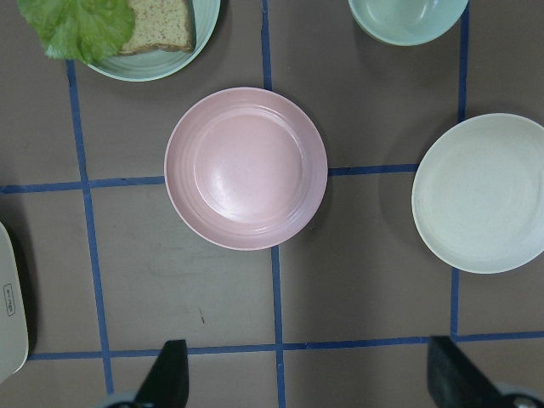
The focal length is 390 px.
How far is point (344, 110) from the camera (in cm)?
49.6
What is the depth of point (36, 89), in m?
0.49
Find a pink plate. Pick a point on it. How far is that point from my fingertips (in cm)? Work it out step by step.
Where the fingertips would meet: pixel (304, 346), depth ≈ 16.0 cm
Pink plate: pixel (246, 159), depth ≈ 50.6 cm
Forward = object depth - fingertip depth = 50.6 - 16.0 = 34.6 cm
Right of the fingertips ≈ -4.9 cm
Down from the fingertips ≈ -11.5 cm
Distance = √(forward² + right² + down²) = √(34.6² + (-4.9)² + (-11.5)²) = 36.8 cm
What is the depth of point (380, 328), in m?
0.54
